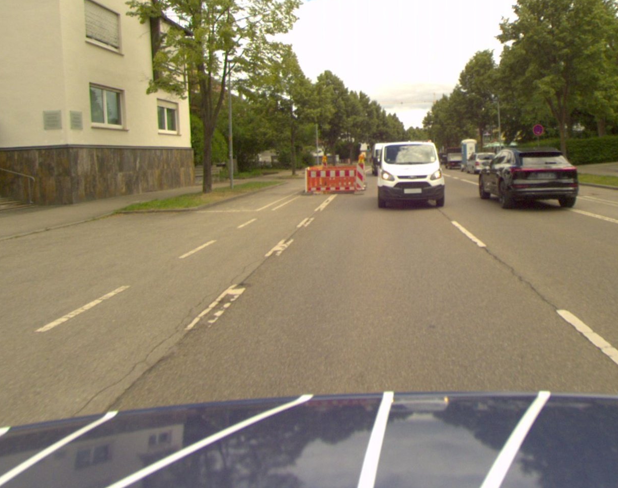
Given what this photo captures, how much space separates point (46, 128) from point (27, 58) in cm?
234

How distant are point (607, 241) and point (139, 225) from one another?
1134 cm

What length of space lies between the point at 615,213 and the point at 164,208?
13147mm

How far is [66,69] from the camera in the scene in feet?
53.3

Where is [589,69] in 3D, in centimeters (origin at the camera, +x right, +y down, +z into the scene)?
(1320, -800, 1872)

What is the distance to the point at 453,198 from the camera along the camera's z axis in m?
16.5

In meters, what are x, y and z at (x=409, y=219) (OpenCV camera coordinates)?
(2.71, -0.64, 11.90)

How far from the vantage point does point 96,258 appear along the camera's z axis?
9100 mm

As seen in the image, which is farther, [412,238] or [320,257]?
[412,238]

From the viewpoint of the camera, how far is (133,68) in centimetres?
2011

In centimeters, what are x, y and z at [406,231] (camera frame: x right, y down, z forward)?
(222, -28, 1013)

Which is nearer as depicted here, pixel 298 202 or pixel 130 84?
pixel 298 202

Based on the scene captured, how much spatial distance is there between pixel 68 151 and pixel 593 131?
42.1 meters

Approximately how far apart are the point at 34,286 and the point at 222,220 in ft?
20.3

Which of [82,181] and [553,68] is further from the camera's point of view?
[553,68]

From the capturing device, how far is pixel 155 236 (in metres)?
11.3

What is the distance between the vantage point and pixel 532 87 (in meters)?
20.9

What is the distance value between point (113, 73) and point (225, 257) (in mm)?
13819

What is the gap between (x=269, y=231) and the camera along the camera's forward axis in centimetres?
1105

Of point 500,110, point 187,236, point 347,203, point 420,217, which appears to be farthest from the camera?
point 500,110

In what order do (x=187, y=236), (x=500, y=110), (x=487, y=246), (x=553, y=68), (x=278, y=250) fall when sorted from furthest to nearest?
(x=500, y=110)
(x=553, y=68)
(x=187, y=236)
(x=278, y=250)
(x=487, y=246)

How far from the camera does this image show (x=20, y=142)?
16.8 meters

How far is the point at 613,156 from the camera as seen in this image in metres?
31.3
